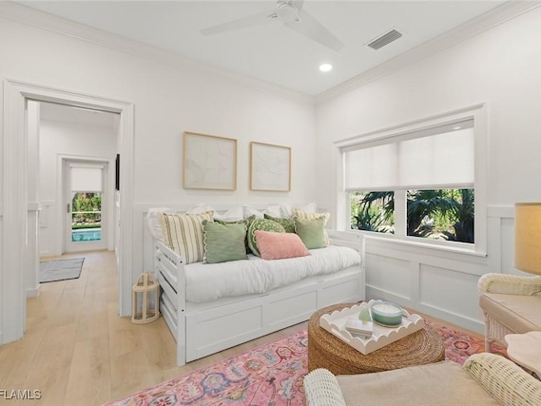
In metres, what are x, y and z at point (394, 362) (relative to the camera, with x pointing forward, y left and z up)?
(1.22, -0.59, -0.75)

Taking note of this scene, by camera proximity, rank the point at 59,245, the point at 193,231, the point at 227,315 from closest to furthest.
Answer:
the point at 227,315 < the point at 193,231 < the point at 59,245

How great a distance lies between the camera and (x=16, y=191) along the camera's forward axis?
7.18 ft

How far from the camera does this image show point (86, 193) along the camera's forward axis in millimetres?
5863

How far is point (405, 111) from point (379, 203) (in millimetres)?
1086

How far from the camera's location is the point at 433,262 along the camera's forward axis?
2.49 metres

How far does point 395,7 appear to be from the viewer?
2.05m

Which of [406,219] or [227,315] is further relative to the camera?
[406,219]

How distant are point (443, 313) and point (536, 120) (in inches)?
70.3

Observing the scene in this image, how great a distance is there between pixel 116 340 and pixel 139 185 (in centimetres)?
138

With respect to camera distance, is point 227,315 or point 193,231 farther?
point 193,231

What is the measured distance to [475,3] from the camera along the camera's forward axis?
2.00 m

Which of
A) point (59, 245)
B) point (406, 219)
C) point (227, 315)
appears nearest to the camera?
point (227, 315)

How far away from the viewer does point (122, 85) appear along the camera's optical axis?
2.59 m

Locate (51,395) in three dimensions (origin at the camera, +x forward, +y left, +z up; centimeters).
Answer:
(157, 127, -112)

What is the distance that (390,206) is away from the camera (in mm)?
3056

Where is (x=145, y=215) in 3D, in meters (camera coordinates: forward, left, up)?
(2.68, 1.25, -0.12)

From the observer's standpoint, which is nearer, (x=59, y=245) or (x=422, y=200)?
(x=422, y=200)

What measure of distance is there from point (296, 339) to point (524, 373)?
1504 mm

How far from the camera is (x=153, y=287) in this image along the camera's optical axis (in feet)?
8.10

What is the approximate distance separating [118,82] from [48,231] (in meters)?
4.17

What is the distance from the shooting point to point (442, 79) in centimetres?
244

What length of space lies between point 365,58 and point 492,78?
1192 millimetres
